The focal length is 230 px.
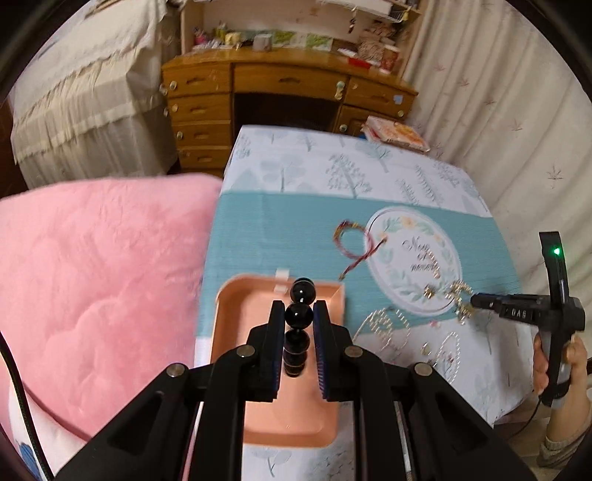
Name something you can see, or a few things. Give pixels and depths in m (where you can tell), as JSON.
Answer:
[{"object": "wooden desk", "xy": [281, 96], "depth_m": 0.889}, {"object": "open pink jewelry box", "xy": [284, 388]}, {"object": "black bead bracelet", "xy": [298, 315]}, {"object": "comb", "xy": [458, 296], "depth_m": 0.310}, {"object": "pink quilt", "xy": [92, 277]}]

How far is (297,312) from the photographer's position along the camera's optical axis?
11.4 centimetres

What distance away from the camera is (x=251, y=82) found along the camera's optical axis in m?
0.78

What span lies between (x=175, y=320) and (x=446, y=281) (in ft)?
1.60

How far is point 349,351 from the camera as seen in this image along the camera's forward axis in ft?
0.24

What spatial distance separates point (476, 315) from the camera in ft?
0.97

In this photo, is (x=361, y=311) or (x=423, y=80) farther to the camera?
(x=423, y=80)

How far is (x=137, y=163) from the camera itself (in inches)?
37.40

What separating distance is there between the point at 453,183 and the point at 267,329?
0.62 m

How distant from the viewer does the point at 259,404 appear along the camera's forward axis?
209 millimetres

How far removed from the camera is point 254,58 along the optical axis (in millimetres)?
688

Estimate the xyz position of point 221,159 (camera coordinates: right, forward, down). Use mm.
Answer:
(-404, 1138, -504)

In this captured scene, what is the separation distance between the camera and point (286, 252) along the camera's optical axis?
313 mm

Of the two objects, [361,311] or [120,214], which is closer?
[361,311]

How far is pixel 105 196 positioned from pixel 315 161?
581 mm

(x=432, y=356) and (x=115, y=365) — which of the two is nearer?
(x=432, y=356)

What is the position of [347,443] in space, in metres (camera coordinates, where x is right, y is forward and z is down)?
(0.063, 0.192, 0.227)

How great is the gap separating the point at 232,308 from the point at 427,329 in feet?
0.89
